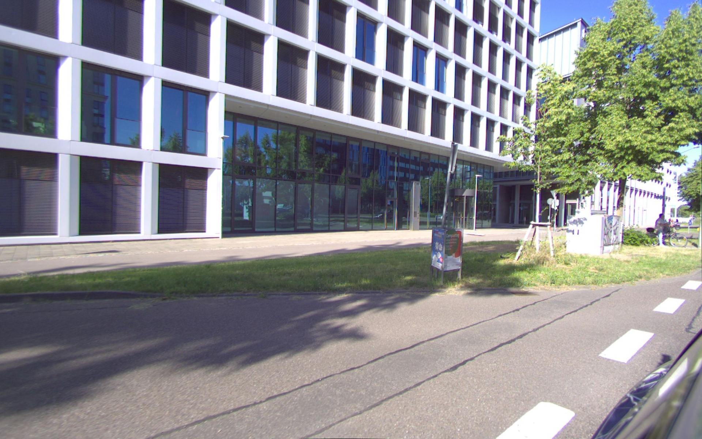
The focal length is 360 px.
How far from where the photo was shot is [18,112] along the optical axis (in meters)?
12.6

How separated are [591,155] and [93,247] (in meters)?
22.7

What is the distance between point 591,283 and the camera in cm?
809

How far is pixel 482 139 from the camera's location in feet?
106

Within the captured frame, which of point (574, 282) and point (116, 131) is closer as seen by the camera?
point (574, 282)

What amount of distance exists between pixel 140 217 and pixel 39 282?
8.41m

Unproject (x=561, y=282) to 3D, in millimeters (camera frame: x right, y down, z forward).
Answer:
(4670, 1414, 7869)

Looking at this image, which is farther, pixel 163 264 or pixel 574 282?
pixel 163 264

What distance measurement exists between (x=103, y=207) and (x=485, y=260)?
556 inches

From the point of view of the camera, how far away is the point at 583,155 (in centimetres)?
1868

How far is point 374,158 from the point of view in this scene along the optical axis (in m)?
26.7

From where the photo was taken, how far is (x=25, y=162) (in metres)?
12.8

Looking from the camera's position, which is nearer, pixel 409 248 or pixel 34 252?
pixel 34 252

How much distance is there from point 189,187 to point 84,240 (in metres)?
4.40

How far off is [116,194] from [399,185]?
20.3 metres

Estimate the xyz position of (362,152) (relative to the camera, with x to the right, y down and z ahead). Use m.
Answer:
(1.14, -4.30, 25.93)

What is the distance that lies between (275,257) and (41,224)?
28.3ft

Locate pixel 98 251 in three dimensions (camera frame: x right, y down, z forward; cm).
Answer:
(-841, 117, 1234)

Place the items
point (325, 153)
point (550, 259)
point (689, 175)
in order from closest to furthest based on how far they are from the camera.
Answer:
1. point (550, 259)
2. point (325, 153)
3. point (689, 175)

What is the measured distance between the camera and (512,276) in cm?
847

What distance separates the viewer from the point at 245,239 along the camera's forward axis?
17.1 m

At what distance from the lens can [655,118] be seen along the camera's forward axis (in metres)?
13.5

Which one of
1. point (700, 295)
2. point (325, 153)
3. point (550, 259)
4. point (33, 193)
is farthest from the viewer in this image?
point (325, 153)
